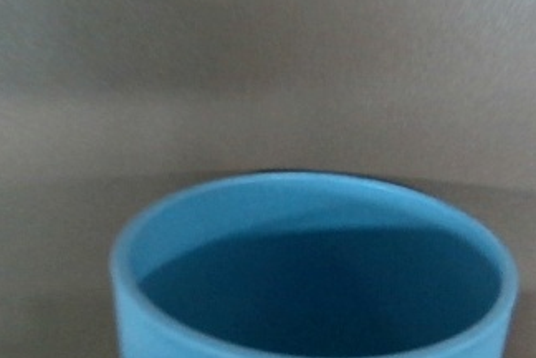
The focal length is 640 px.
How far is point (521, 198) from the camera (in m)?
0.160
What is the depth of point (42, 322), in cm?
17.0
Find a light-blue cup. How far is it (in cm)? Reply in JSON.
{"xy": [313, 320], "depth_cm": 16.5}
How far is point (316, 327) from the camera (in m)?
0.166
